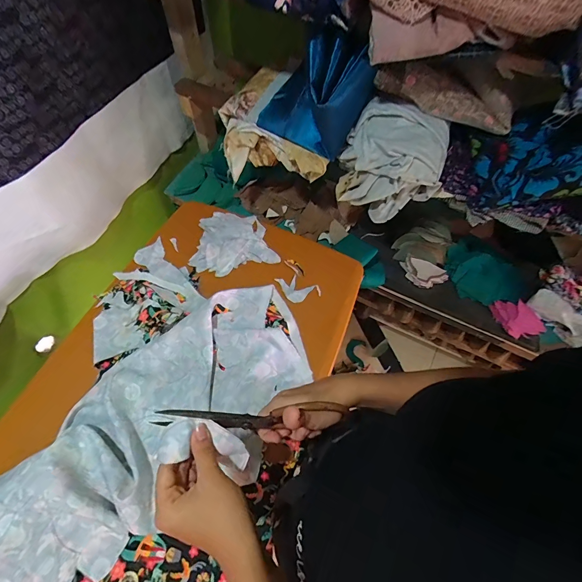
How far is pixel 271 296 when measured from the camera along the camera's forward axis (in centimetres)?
69.2

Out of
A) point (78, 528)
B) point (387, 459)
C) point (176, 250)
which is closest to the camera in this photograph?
point (387, 459)

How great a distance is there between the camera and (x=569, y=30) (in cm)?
42.4

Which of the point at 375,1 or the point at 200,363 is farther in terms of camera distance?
the point at 200,363

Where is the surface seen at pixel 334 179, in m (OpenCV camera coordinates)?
(0.130, -0.330, 0.984)

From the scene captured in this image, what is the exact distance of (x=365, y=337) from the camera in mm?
1425

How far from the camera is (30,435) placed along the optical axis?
24.27 inches

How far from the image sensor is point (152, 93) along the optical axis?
876mm

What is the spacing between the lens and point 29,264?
75.0 centimetres

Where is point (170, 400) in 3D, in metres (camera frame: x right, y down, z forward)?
(-0.202, 0.184, 0.561)

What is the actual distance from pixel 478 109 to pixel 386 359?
0.994m

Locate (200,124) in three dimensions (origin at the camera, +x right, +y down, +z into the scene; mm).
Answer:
(-269, -492, 985)

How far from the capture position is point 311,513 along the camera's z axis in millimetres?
414

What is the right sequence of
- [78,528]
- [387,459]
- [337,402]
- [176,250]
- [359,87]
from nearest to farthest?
1. [337,402]
2. [387,459]
3. [78,528]
4. [359,87]
5. [176,250]

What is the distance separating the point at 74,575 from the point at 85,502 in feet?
0.320

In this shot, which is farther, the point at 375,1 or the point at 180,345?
the point at 180,345

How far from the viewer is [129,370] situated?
0.586 meters

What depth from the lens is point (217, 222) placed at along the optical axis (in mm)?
785

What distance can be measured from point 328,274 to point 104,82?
660 millimetres

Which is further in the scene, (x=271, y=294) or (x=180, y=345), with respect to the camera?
(x=271, y=294)

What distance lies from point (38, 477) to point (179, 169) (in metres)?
0.925

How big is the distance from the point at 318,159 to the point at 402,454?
53.8 centimetres

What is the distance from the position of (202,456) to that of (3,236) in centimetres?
68.2
